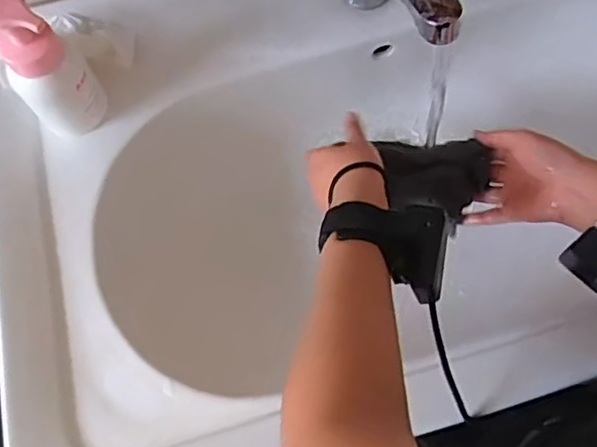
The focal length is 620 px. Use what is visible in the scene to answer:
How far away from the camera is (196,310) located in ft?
1.927

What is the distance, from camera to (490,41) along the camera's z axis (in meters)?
0.642

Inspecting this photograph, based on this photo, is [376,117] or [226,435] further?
[376,117]

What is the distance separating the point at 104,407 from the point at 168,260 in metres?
0.135

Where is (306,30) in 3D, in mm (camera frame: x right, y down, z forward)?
(9, -201, 621)

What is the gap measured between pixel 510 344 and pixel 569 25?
1.111 feet

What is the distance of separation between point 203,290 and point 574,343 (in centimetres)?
32.8

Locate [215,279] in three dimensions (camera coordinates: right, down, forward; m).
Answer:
(-0.078, 0.051, 0.604)

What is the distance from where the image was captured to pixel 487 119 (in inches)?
26.75

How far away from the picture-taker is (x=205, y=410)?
0.515 metres

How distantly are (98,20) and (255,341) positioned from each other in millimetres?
352

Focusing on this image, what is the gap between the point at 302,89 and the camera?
25.30 inches

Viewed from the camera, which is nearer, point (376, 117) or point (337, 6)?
point (337, 6)

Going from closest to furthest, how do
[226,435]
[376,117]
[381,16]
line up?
[226,435], [381,16], [376,117]

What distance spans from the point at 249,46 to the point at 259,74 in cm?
2.9

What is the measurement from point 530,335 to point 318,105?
1.049ft

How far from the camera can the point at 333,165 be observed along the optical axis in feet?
1.682

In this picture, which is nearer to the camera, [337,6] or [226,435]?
[226,435]

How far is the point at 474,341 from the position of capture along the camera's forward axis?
1.675 feet

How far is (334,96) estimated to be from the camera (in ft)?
2.192

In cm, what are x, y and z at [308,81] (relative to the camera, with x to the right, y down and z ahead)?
(1.1, -15.1, 63.8)

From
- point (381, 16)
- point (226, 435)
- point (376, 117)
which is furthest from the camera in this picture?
point (376, 117)

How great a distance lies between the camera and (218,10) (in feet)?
1.976
